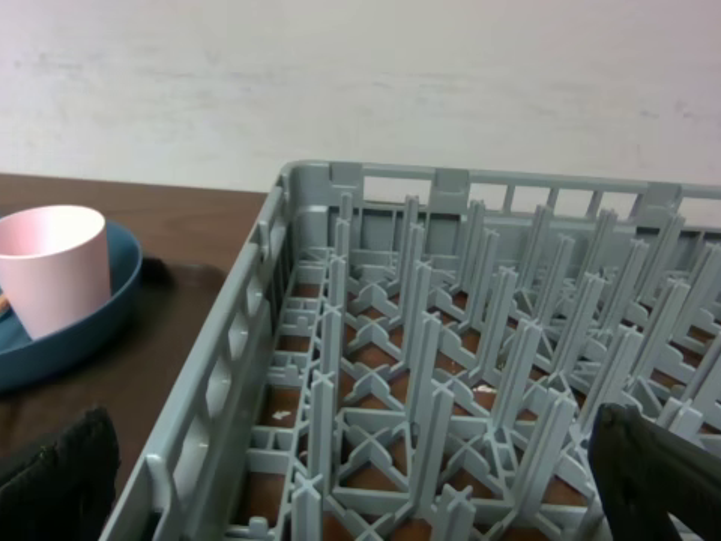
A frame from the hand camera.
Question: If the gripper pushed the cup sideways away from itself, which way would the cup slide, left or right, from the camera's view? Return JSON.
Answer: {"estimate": "left"}

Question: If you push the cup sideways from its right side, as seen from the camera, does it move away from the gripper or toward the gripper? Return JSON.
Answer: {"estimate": "away from the gripper"}

